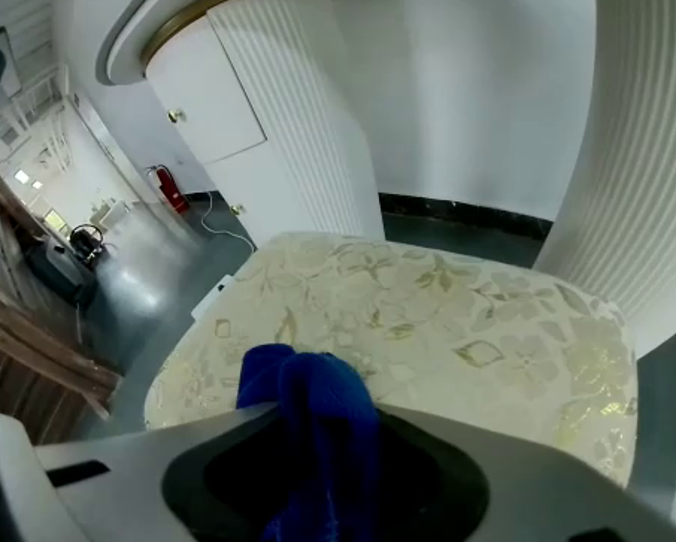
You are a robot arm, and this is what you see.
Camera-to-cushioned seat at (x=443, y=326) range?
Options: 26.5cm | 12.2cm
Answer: 12.2cm
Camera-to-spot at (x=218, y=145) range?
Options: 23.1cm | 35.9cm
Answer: 35.9cm
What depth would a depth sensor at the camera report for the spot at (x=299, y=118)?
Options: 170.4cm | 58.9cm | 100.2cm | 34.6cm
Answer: 34.6cm
